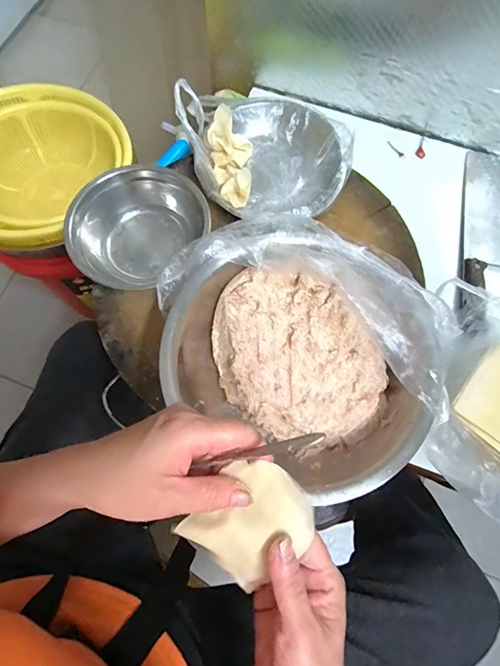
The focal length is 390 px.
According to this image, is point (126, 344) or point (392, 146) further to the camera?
point (392, 146)

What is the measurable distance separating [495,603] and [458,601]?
0.165ft

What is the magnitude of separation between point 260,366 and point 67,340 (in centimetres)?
31.1

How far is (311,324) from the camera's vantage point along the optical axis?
40.6 cm

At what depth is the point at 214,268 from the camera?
0.406 m

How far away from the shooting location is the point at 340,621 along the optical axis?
0.831 ft

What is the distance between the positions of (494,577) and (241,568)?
98.6cm

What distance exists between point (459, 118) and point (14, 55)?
164.8 centimetres

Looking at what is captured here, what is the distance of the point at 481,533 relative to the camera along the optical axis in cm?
96.6

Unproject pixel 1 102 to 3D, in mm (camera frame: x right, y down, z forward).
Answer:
(-470, -436, 733)

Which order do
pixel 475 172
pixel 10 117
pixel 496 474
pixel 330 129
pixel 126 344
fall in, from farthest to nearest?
1. pixel 10 117
2. pixel 475 172
3. pixel 330 129
4. pixel 126 344
5. pixel 496 474

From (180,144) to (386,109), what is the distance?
34.5 centimetres

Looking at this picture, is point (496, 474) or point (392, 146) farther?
point (392, 146)

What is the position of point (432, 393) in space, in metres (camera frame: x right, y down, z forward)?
(0.171, 0.056, 0.364)

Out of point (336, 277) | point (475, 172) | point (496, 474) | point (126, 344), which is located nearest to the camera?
point (336, 277)

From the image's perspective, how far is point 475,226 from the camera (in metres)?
0.575

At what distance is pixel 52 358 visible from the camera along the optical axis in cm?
54.8

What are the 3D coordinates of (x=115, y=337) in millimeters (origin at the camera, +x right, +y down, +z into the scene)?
(-163, 5, 472)

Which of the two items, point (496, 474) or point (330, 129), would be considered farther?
point (330, 129)

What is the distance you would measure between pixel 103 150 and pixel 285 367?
2.282 feet

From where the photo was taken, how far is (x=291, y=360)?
1.323ft

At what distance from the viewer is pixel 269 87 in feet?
2.229

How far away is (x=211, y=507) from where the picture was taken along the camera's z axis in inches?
9.94
